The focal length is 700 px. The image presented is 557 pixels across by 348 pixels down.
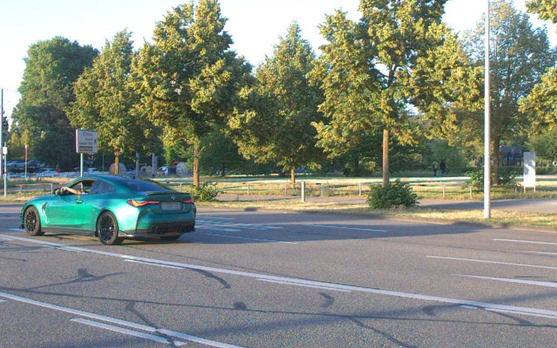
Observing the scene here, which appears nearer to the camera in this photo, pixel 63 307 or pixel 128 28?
pixel 63 307

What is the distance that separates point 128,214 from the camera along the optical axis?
14109 millimetres

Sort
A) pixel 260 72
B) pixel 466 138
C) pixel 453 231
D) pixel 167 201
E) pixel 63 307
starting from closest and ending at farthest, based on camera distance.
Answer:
pixel 63 307 < pixel 167 201 < pixel 453 231 < pixel 466 138 < pixel 260 72

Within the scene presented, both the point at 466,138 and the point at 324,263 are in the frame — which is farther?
the point at 466,138

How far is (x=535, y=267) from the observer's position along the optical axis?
11.9 meters

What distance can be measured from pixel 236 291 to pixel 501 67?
82.5 ft

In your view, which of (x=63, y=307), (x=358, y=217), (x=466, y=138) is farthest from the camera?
(x=466, y=138)

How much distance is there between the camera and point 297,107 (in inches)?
1519

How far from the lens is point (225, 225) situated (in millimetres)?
20267

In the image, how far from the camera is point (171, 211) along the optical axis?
1386 cm

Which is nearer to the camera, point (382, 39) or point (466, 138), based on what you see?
point (382, 39)

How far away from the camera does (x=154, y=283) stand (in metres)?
9.47

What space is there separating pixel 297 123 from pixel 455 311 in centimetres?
3007

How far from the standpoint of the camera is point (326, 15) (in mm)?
25351

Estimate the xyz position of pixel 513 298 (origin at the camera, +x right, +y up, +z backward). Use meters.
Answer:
(2.92, -1.47, -8.90)

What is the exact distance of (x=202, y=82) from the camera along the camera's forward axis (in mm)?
31324

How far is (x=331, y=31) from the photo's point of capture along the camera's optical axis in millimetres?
25297

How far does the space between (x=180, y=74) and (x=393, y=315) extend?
84.9ft

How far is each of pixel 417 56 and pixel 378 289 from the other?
59.2 feet

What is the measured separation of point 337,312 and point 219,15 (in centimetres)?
2704

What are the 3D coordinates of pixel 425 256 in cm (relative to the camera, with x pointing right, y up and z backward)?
(271, -145, -1313)

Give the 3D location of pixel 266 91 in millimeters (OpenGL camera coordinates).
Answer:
(-691, 4322, -38492)

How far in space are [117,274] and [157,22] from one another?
81.0ft
